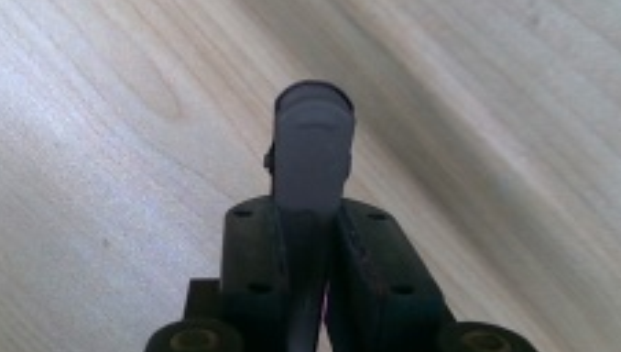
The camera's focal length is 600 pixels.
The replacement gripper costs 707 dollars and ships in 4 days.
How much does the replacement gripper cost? The replacement gripper costs 707 dollars.
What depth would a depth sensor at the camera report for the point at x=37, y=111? ~15.4cm
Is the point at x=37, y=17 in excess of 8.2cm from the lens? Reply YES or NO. YES
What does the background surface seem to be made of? It seems to be made of wood or a wood-look material.
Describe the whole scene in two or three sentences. A gripper reaches up from the bottom of the photo, with a dark grey, round-ended object between its two jaws. Behind it is a pale surface with a visible grain, crossed diagonally by a soft shadow.
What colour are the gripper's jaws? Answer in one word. Black
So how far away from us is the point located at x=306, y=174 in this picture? ~8.9cm
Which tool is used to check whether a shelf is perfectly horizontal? A spirit level is used to check that.
